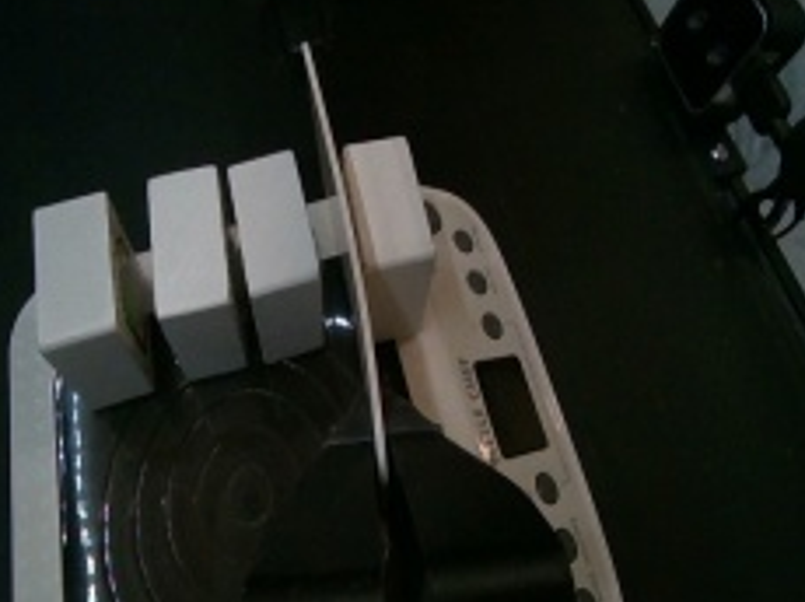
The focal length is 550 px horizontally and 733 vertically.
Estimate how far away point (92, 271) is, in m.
0.170
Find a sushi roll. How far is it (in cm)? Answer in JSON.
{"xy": [190, 267], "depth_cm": 17.4}
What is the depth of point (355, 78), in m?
0.282
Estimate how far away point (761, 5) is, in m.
0.256
